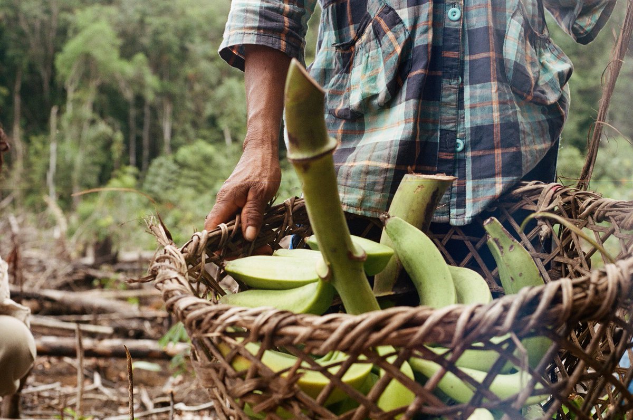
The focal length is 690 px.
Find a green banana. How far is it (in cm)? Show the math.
Position in the image: (307, 375)
Opposite edges: (218, 349), (364, 382)
Size in pixels = sqrt((364 - 218)^2 + (382 - 349)^2) = 150 px
Real size ≈ 19.1 cm
Depth = focal length * real size / size in pixels = 690 * 19.1 / 150 = 87.9 cm
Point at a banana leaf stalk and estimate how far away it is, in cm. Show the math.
Position in the image: (323, 190)
Opposite edges: (290, 63), (355, 312)
Size in pixels = sqrt((355 - 290)^2 + (312 - 63)^2) = 257 px
Real size ≈ 31.6 cm
Depth = focal length * real size / size in pixels = 690 * 31.6 / 257 = 84.8 cm
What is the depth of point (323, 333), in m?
0.802
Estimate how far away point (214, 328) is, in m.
0.859
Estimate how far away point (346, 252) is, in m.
0.898
